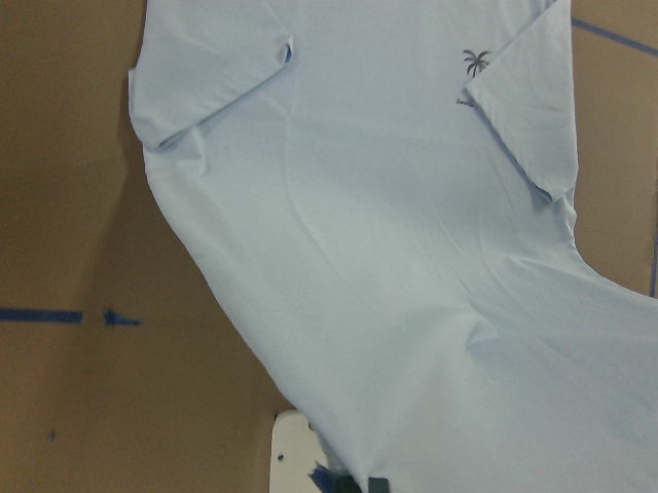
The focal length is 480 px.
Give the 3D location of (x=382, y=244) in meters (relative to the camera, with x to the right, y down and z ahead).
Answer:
(0.055, -0.005, 0.494)

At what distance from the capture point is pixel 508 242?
563mm

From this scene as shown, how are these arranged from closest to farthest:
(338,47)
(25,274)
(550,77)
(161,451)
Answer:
(25,274), (161,451), (338,47), (550,77)

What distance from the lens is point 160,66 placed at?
0.426 metres

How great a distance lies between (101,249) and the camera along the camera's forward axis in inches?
16.16

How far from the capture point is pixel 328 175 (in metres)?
0.485

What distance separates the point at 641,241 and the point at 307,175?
48.3 cm

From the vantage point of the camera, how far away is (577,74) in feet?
2.000

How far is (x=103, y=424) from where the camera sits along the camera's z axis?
0.410 metres

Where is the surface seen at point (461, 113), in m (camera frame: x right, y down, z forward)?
(0.150, -0.155, 0.544)

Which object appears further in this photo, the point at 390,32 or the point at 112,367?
the point at 390,32

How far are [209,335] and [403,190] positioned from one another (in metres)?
0.249

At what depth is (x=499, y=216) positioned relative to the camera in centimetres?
56.2

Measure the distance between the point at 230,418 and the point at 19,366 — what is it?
18.3cm

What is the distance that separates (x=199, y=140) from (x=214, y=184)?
0.140 ft

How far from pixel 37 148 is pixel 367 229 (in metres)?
0.304

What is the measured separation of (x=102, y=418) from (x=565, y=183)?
0.574m

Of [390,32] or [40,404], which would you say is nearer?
[40,404]

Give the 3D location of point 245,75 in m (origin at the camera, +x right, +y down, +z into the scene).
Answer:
(-0.080, -0.166, 0.455)

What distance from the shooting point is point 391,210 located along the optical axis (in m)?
0.509

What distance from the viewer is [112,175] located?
414 millimetres

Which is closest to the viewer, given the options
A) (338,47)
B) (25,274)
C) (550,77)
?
(25,274)

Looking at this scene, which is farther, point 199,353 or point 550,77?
point 550,77
